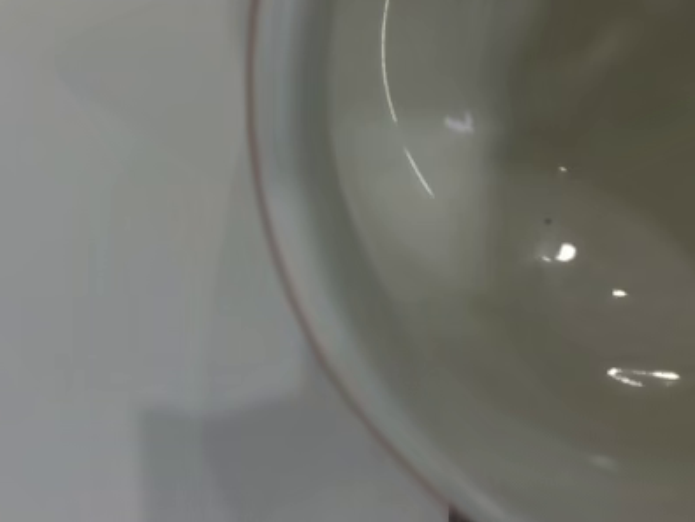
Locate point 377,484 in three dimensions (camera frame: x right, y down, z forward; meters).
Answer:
(0.006, 0.042, 0.204)

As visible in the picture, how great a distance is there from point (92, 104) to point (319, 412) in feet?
0.23

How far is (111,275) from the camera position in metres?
0.20

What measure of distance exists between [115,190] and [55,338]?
32 millimetres

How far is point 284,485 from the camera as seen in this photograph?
0.676ft

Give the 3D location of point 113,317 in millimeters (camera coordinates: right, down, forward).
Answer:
(-44, 11, 202)

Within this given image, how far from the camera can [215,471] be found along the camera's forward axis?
20.7 cm

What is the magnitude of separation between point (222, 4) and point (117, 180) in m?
0.04

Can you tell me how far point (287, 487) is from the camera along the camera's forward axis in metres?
0.21

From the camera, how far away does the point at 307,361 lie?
0.20 m

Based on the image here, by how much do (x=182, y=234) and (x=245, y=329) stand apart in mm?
21

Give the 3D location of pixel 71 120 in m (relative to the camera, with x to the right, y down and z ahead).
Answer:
(-0.050, -0.026, 0.195)

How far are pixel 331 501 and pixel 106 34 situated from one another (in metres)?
0.10

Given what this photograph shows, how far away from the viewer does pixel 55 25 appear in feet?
0.63

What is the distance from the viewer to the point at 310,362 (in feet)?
0.66

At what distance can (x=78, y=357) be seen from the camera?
0.20 meters

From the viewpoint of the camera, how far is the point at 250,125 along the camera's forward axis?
0.19 metres
